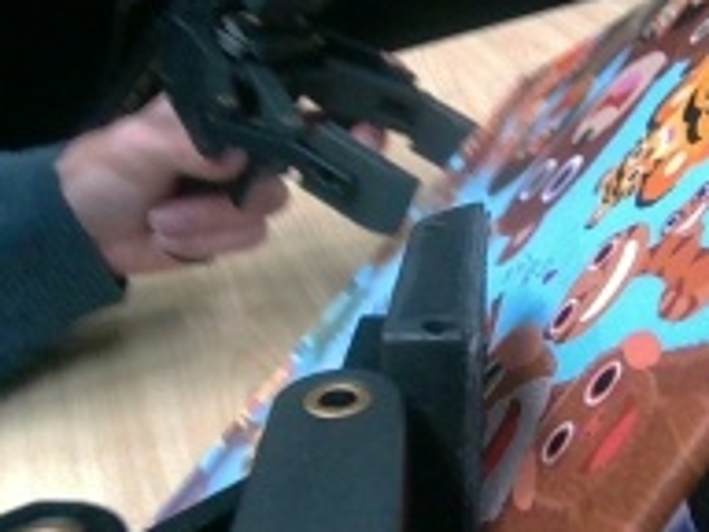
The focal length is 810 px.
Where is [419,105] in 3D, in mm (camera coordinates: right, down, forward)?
(29, -69, 343)

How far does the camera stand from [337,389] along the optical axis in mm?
76

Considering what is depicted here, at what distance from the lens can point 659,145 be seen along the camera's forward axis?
0.13 m

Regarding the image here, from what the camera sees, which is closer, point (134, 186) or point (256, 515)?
point (256, 515)

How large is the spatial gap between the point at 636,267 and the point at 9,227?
1.042ft

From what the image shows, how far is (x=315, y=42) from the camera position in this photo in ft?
1.08

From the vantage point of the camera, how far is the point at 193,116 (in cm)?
29.6

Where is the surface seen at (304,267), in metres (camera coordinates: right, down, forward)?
(-0.025, 0.001, 0.458)

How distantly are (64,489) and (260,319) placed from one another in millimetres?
118

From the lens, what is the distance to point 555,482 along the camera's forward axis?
7.7 centimetres

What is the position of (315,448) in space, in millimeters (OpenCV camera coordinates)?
(-3, 15, 68)

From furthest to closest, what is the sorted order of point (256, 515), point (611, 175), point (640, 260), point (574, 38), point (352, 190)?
1. point (574, 38)
2. point (352, 190)
3. point (611, 175)
4. point (640, 260)
5. point (256, 515)

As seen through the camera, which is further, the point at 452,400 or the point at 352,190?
the point at 352,190

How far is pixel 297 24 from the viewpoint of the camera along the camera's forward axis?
1.069 feet

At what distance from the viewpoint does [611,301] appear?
0.09 metres

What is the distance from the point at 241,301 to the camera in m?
0.44

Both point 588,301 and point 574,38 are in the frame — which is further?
point 574,38

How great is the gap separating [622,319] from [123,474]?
0.32 meters

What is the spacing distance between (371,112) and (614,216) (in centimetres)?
23.5

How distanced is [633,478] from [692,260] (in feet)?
0.09

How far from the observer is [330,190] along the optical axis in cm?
26.3

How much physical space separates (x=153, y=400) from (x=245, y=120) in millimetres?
174

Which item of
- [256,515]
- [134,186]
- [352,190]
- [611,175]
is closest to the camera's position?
[256,515]
